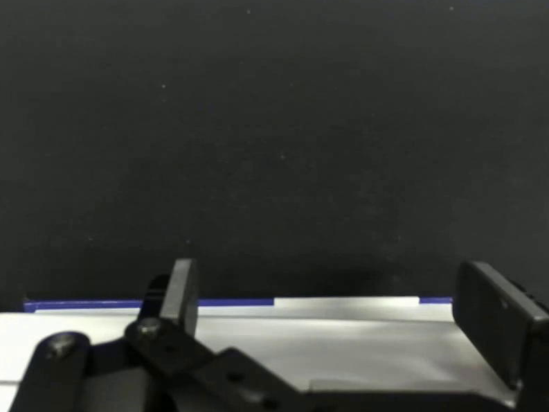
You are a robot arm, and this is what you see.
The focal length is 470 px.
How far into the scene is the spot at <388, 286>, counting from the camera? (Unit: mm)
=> About 197 mm.
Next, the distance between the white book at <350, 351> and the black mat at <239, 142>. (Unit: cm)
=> About 8.5 cm.
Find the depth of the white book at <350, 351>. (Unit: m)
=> About 0.170 m.
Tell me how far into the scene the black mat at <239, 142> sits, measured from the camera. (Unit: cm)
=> About 17.2 cm.
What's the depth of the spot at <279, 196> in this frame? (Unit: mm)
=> About 180 mm.
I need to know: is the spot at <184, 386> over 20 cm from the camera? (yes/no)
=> No.
